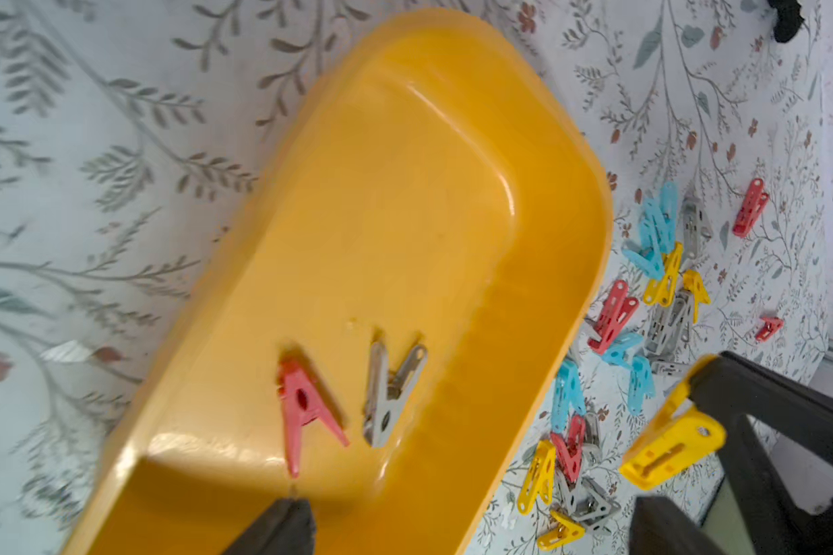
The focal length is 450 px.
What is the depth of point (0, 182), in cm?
14.0
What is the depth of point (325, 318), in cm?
21.4
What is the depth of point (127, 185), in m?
0.161
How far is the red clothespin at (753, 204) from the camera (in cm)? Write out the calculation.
Actual size ≈ 5.8 cm
Edges: (739, 236), (763, 183)
Size in pixels = √((763 − 739)² + (236 − 183)²) = 58 px
Distance from the camera = focal length × actual size / size in pixels = 450 × 5.8 / 58 = 45.0 cm
